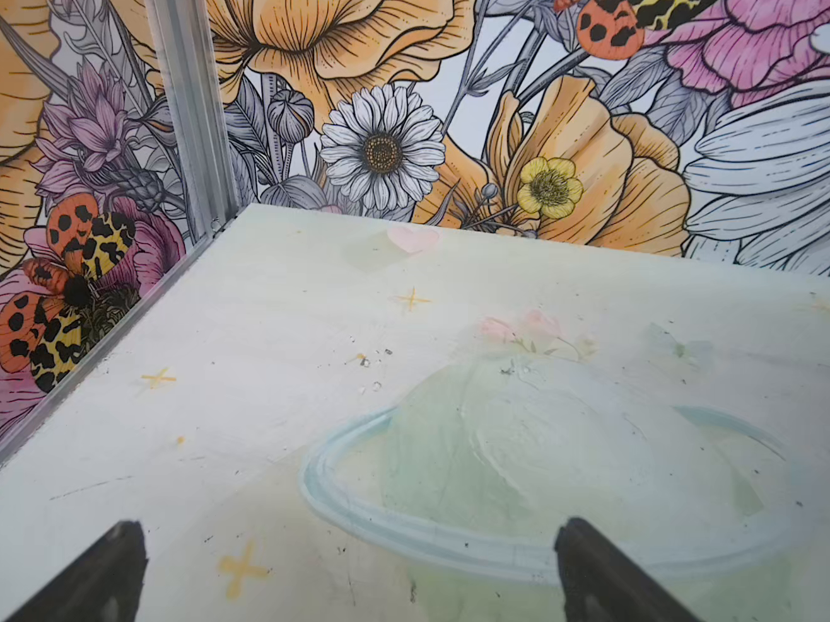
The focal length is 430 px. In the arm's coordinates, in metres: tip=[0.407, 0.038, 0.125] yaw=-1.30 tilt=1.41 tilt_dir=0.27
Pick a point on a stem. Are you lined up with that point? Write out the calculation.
Stem: pixel (579, 55)
Going straight down, the gripper lands: below the image
Gap right in the image ≈ 0.193 m
Gap up in the image ≈ 0.348 m
Image right, in the arm's axes = (cos(yaw), sin(yaw)) = (cos(-1.30), sin(-1.30)) = (0.267, -0.964)
Image up, in the arm's axes = (-sin(yaw), cos(yaw)) = (0.964, 0.267)
Move = gap right × image right + gap up × image up = 0.193 × (0.267, -0.964) + 0.348 × (0.964, 0.267) = (0.387, -0.093) m
Target = tip + move = (0.407, 0.038) + (0.387, -0.093) = (0.794, -0.055) m
Length of the move = √(0.387² + (-0.093)²) = 0.398 m
Lined up (within 0.02 m)? 0.398 ≥ 0.02, so no
